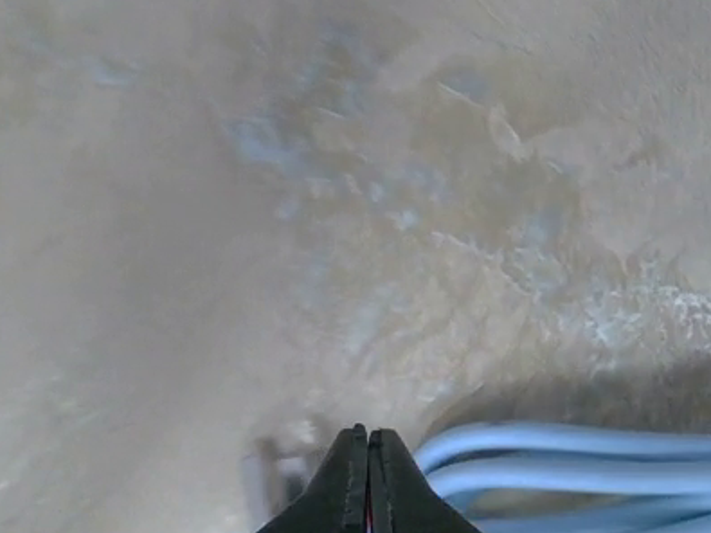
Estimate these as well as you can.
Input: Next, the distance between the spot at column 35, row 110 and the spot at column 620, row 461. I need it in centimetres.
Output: 17.3 centimetres
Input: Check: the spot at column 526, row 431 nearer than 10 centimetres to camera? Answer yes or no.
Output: No
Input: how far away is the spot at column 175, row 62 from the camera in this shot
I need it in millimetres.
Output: 204 millimetres
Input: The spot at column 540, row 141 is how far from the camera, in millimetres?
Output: 192 millimetres
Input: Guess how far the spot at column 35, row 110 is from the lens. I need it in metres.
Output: 0.212 metres
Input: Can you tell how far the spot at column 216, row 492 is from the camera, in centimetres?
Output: 21.9 centimetres
